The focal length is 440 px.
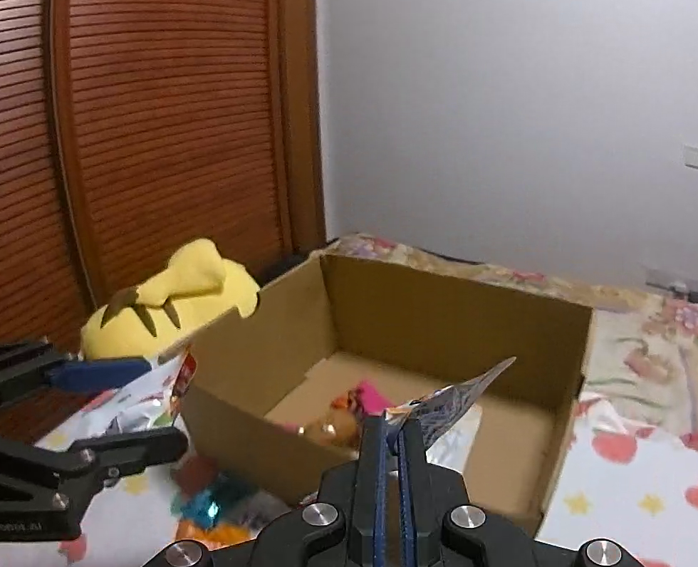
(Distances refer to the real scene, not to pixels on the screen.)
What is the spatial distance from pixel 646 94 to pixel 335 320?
175.8 cm

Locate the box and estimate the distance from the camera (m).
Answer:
(457,305), 0.424 m

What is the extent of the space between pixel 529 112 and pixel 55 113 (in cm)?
179.3

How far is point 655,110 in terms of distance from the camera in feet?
4.650

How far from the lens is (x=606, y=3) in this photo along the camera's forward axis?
1.340m

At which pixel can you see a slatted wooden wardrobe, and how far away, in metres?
[44, 92], 0.689 metres

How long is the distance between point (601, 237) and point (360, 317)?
5.696 ft

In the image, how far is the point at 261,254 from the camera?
1.363 metres

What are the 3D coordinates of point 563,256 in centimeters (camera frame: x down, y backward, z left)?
(-14.0, -192.0, -101.9)

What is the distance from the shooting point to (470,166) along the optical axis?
2.005 metres

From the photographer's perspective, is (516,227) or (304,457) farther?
(516,227)

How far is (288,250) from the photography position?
58.29 inches

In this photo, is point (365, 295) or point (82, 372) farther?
point (365, 295)

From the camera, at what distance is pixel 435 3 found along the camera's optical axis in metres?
1.745

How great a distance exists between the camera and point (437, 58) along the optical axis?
1.866 meters

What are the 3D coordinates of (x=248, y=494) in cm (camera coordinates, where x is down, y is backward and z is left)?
(18.1, -34.4, 9.1)

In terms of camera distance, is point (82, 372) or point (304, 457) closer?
point (82, 372)

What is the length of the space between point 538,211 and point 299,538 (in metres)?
2.080

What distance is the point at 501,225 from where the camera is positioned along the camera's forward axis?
80.17 inches
